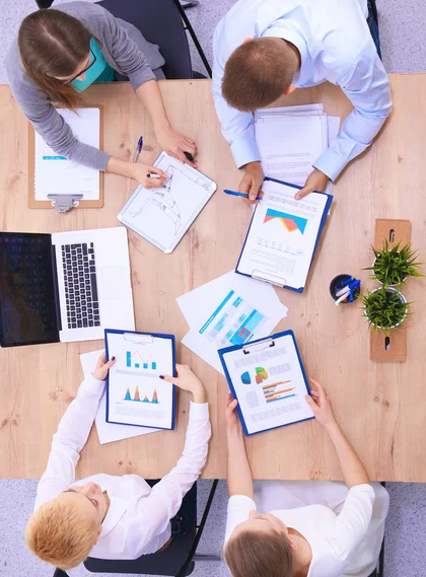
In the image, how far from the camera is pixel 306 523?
1278 millimetres

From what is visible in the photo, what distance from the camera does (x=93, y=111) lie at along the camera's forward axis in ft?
4.41

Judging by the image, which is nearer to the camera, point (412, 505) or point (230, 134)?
point (230, 134)

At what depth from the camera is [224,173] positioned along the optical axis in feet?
4.32

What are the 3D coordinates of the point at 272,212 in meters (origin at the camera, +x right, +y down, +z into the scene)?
(0.16, -0.20, 1.29)

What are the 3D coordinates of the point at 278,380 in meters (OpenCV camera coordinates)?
(0.17, 0.25, 1.28)

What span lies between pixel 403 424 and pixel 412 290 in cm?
35

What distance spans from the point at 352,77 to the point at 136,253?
708 mm

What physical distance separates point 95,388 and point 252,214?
635mm

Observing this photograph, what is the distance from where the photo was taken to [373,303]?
1214mm

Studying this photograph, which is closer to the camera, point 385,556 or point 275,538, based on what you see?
point 275,538

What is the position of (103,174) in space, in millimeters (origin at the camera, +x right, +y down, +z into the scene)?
(-305, -318, 1339)

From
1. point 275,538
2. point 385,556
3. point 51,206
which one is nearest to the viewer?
point 275,538

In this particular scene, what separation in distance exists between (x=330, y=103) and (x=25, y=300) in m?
0.96

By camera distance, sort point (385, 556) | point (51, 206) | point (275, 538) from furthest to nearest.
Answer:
point (385, 556) → point (51, 206) → point (275, 538)

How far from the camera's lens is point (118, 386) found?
132 centimetres

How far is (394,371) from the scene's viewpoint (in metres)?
1.26

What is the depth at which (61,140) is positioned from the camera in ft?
4.19

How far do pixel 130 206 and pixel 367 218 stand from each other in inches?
25.4

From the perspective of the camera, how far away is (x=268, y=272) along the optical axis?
4.19 ft

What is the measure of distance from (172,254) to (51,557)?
799 millimetres

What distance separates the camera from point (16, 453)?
1349mm

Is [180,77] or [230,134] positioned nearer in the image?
[230,134]
